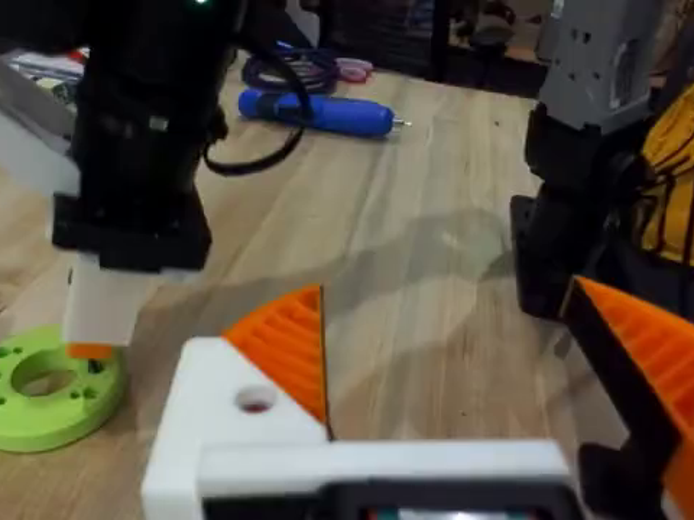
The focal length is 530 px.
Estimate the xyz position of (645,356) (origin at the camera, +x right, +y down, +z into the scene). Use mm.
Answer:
(93, 30, 167)

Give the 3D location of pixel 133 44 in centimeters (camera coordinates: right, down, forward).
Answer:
(-8.0, -8.1, 19.5)

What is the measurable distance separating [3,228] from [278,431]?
0.440m

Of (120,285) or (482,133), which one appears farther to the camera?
(482,133)

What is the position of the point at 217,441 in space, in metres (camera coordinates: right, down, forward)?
(-0.029, 0.041, 0.116)

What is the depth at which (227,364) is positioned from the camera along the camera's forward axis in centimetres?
14.4

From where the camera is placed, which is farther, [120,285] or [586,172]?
[586,172]

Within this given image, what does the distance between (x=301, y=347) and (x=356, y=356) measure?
22.7 centimetres

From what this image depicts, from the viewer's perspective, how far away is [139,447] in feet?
0.986

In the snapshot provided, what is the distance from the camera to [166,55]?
19.8 centimetres

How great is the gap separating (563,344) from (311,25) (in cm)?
162.4

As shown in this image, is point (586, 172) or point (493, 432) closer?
point (493, 432)

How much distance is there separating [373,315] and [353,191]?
0.201m

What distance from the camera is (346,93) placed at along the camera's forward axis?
83.7cm

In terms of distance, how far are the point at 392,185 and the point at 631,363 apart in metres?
0.450

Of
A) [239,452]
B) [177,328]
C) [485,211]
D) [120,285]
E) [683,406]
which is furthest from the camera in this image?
[485,211]

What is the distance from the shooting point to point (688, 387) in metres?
0.155

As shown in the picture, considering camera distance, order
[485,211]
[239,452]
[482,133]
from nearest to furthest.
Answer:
[239,452], [485,211], [482,133]

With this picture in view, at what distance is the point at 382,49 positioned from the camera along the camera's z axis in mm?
1667

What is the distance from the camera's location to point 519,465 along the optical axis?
0.331 feet

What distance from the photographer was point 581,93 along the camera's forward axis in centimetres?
38.7

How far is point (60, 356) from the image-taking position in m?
0.329

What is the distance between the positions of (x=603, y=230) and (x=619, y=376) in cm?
30.5
